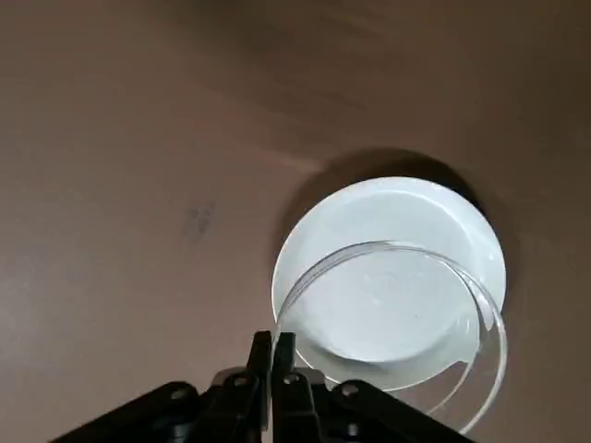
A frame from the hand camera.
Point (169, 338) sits 0.31 m from the camera.
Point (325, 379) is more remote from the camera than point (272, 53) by 0.05 m.
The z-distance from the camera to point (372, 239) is 0.29 m.
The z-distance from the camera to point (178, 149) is 0.27 m.
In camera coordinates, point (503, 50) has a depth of 0.26 m.
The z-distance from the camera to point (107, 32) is 0.25 m.
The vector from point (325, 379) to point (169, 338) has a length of 0.14 m.
